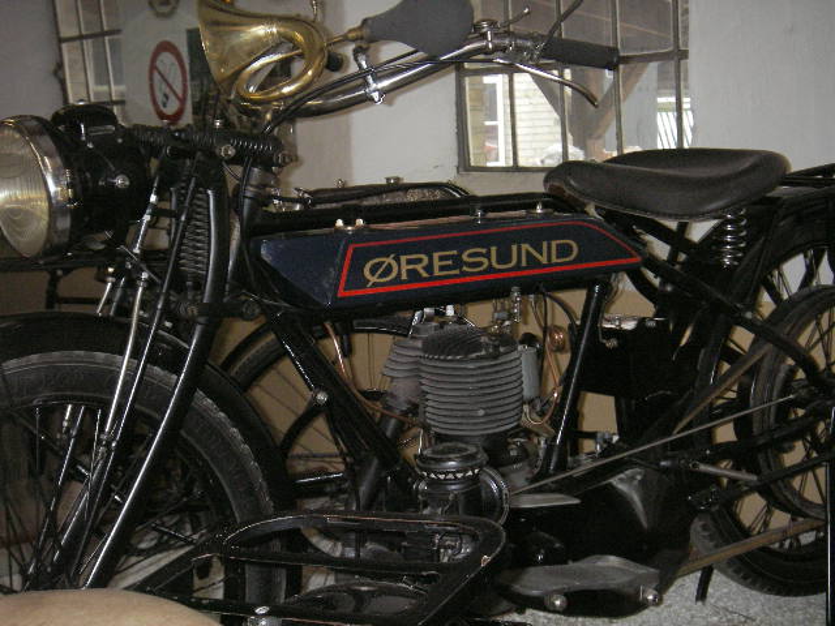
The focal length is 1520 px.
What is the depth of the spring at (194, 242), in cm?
171.5
